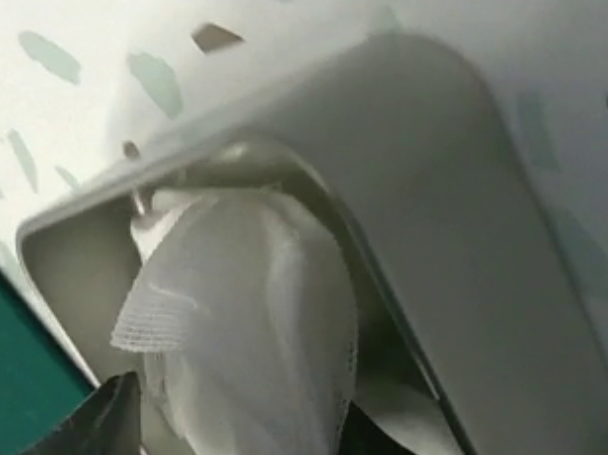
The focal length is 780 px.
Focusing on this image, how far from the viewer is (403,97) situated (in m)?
0.09

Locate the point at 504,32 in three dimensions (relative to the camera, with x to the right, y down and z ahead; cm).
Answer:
(2.2, -2.2, 9.2)

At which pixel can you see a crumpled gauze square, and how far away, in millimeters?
[250, 327], 104 millimeters

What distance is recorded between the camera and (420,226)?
0.09 metres

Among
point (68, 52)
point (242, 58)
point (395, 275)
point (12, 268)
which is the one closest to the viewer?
point (395, 275)

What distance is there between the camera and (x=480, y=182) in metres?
0.10

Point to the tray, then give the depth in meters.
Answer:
[448, 210], 0.093 meters

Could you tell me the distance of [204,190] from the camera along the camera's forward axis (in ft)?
0.39

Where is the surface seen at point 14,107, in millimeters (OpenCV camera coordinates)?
(-67, -28, 178)

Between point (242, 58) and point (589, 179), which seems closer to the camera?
point (589, 179)

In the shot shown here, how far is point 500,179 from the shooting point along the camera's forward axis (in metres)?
0.10

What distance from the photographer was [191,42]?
0.13 m

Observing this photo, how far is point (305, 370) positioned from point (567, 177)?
0.04 m

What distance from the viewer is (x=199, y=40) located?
0.13m

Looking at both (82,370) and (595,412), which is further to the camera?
(82,370)

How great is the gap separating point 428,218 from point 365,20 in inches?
1.16

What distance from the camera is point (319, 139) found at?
0.09m
